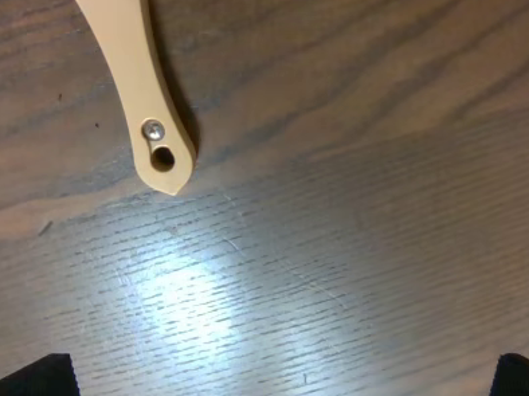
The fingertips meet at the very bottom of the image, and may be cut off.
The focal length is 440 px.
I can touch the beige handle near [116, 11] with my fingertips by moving six centimetres to the left, eight centimetres up and eleven centimetres forward.
